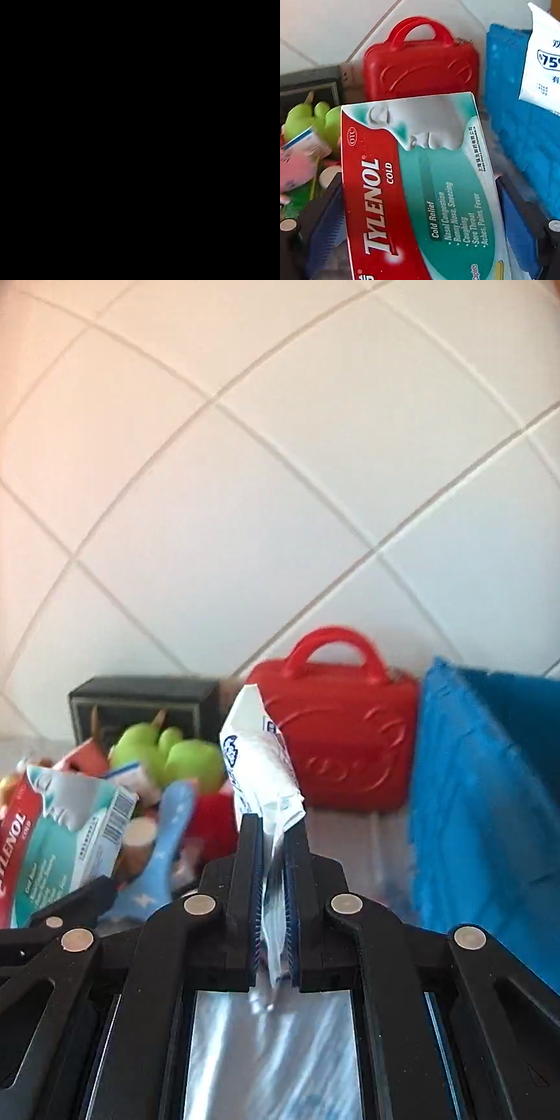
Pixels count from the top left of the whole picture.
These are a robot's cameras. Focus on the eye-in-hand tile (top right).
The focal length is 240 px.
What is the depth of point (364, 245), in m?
0.085
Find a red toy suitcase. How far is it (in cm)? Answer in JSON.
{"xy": [421, 66], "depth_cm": 54.2}
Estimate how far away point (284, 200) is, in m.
0.291
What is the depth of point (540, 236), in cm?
6.7
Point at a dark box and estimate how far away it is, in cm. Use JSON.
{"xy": [293, 93], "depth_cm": 51.7}
